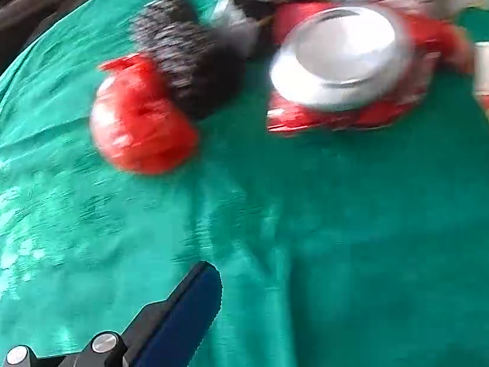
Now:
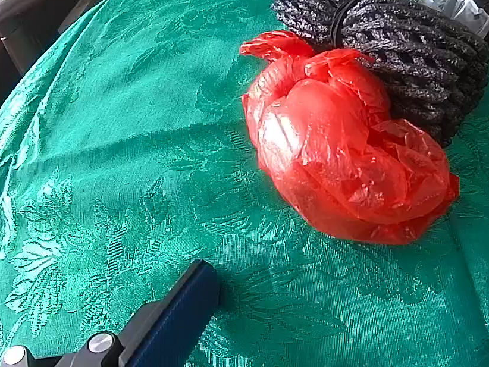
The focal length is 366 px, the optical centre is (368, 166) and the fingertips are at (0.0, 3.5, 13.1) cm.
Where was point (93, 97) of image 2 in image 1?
[27, 107]
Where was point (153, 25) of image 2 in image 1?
[71, 54]
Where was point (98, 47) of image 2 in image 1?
[34, 73]
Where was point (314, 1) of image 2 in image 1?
[145, 32]
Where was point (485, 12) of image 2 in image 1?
[253, 19]
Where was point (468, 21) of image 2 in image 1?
[233, 29]
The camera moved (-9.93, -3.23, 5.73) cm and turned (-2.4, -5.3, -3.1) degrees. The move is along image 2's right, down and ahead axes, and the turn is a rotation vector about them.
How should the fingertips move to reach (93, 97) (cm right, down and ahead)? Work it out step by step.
Same point in image 1: (27, 107)
Lens distortion: too large to triangulate
Estimated depth ~ 16.5 cm
Right of the camera ~ -16.0 cm
Down from the camera ~ -4.0 cm
Offset = (right, down, depth) - fingertips = (-16.0, -4.0, 16.5) - (0.0, 3.5, 13.1) = (-16.0, -7.5, 3.4) cm
Between the fingers? no
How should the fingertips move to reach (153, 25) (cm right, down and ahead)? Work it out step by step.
Same point in image 1: (71, 54)
Lens distortion: too large to triangulate
Estimated depth ~ 20.2 cm
Right of the camera ~ -14.5 cm
Down from the camera ~ -9.5 cm
Offset = (right, down, depth) - fingertips = (-14.5, -9.5, 20.2) - (0.0, 3.5, 13.1) = (-14.5, -13.0, 7.1) cm
Between the fingers? no
